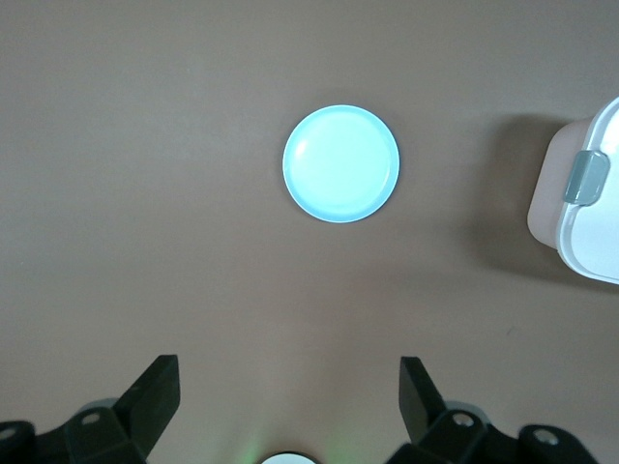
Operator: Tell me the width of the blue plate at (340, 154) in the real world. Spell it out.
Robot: nineteen centimetres
